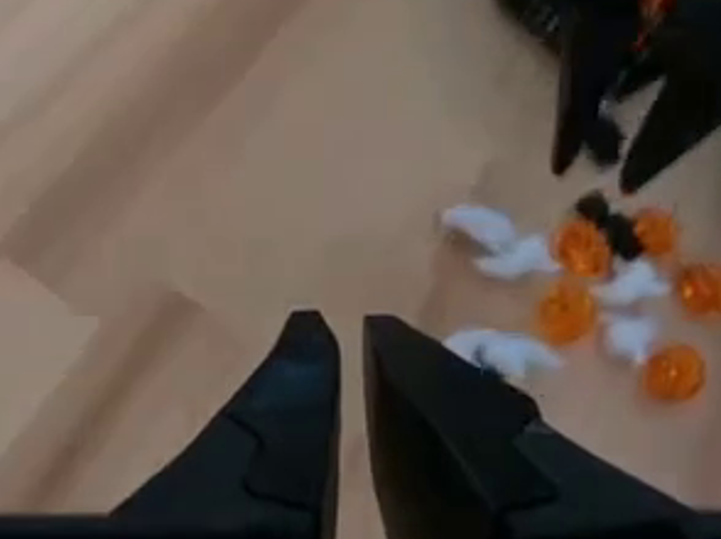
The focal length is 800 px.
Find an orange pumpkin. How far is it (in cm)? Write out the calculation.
Pixel: (673, 368)
Opposite edges: (643, 372), (705, 372)
Size in the image = 705 − 643 = 62 px
Real size ≈ 2.4 cm
Depth = focal length × real size / size in the image = 800 × 2.4 / 62 = 31.0 cm
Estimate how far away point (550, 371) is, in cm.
30.9
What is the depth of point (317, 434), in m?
0.070
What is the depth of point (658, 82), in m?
0.379
